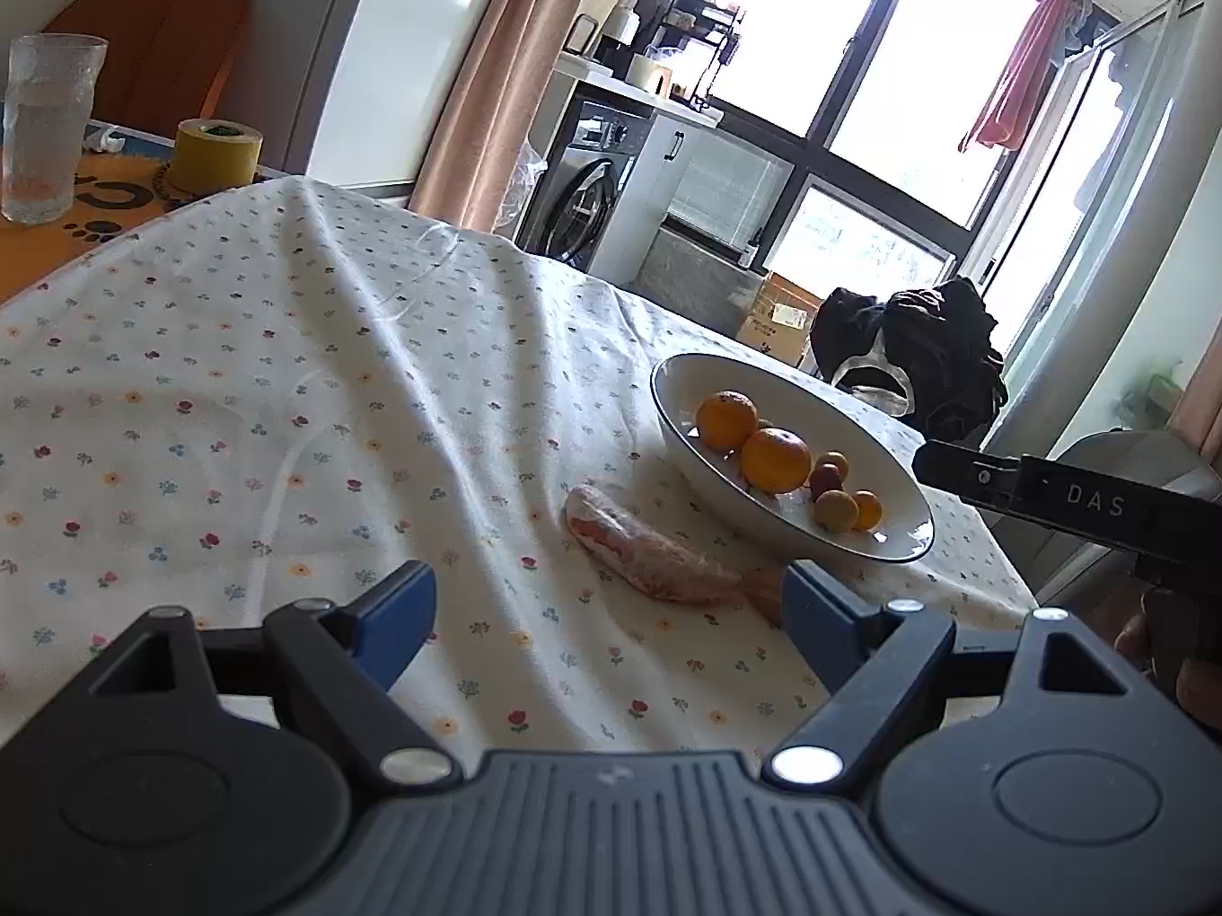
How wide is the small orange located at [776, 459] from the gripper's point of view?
Roughly 4.3 centimeters
